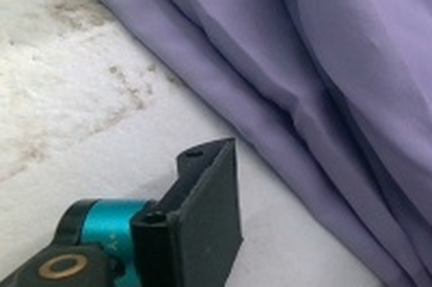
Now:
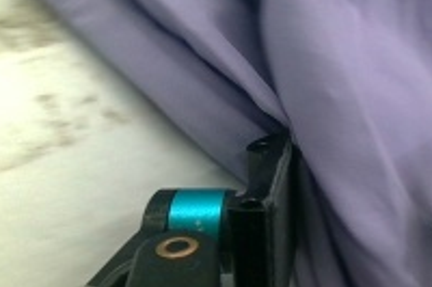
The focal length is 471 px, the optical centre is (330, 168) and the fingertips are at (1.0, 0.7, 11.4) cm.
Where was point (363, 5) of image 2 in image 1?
out of view
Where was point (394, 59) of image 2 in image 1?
[402, 13]
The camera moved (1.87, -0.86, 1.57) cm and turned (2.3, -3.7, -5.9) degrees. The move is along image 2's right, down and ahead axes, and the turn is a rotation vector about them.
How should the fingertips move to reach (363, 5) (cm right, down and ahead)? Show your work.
In image 1: out of view, so can't triangulate
Depth by eye ≈ 11.8 cm
Right of the camera = (x - centre x) * depth / focal length = (363 - 330) * 11.8 / 471 = 0.8 cm
Down from the camera = (y - centre y) * depth / focal length = (5 - 168) * 11.8 / 471 = -4.1 cm
Offset = (right, down, depth) - fingertips = (0.8, -4.1, 11.8) - (1.0, 0.7, 11.4) = (-0.2, -4.8, 0.4) cm
Between the fingers? no
